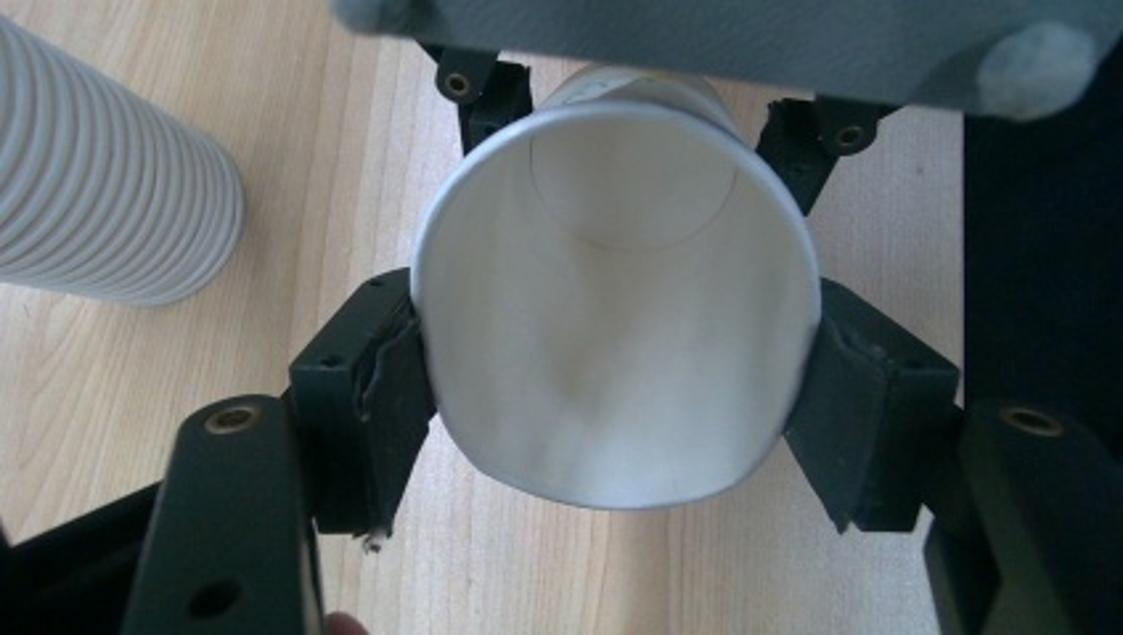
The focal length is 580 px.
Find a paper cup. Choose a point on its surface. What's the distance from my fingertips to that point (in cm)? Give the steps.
Where the fingertips would meet: pixel (586, 292), depth ≈ 10.8 cm
Paper cup: pixel (618, 273), depth ≈ 14.2 cm
Ahead = object depth - fingertip depth = 14.2 - 10.8 = 3.4 cm
Right of the fingertips ≈ 0.9 cm
Down from the fingertips ≈ -0.6 cm
Total distance = sqrt(ahead^2 + right^2 + down^2) = sqrt(3.4^2 + 0.9^2 + (-0.6)^2) = 3.6 cm
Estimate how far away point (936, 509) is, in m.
0.07
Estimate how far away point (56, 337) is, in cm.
22.4
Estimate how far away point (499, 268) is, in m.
0.12
